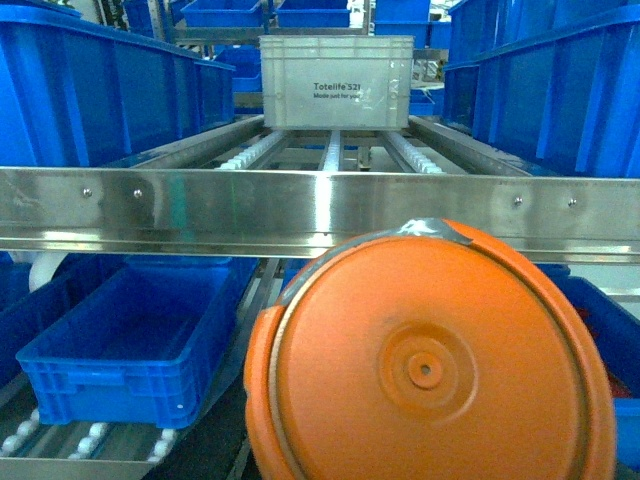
What distance separates pixel column 564, row 282 from the camera in centimetres? Roughly is fine.
107
Quick one: depth of the round orange cap seen at column 430, row 364 in centimetres? Roughly is fine.
7
what depth is pixel column 618, row 186 at
In centimetres, please. Roughly is fine.
41
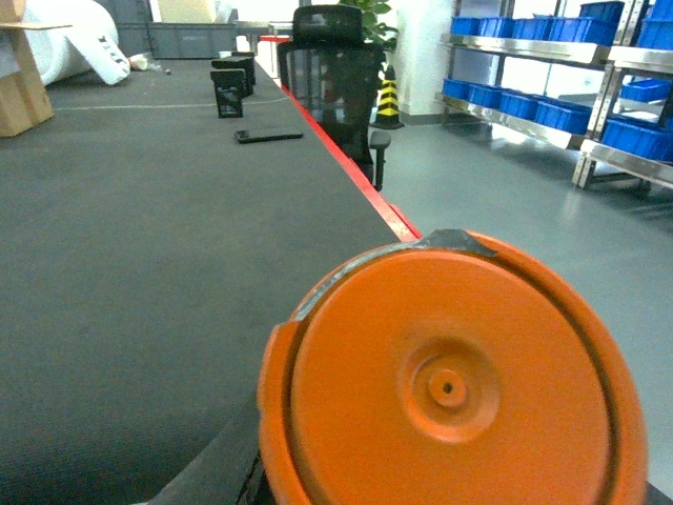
What distance separates the orange cap seen at column 452, row 384 from the camera in centimetres? Roughly is fine.
7
Quick one: depth of pixel column 248, row 205 in centimetres? Roughly is fine.
73
what depth is pixel column 169, row 448 at
In centimetres, please. Roughly is fine.
35
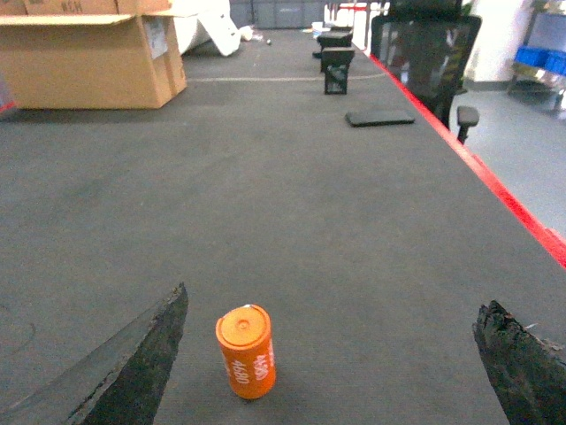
What distance separates the orange cap seen at column 247, row 351 from the camera in centimetres? Roughly is fine.
28
Quick one: depth of pixel column 402, row 251 in centimetres? Roughly is fine.
50
what depth is pixel column 87, row 391 at
In centimetres, please. Roughly is fine.
6
